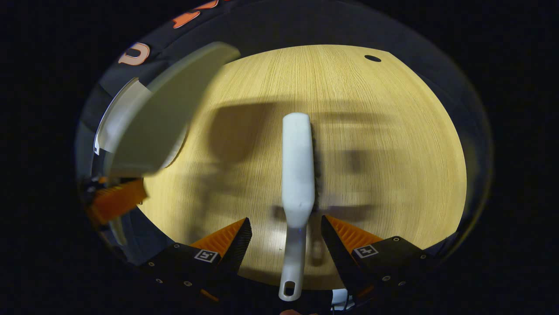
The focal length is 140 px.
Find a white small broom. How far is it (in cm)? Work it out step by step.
Position in the image: (297, 175)
Endpoints: (282, 206), (313, 207)
Size in the image = √((313 − 282)² + (207 − 206)²) = 31 px
Real size ≈ 3.2 cm
Depth = focal length × real size ÷ size in the image = 140 × 3.2 ÷ 31 = 14.5 cm
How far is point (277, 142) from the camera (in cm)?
21.4
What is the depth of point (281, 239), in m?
0.168
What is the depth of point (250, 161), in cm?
21.8
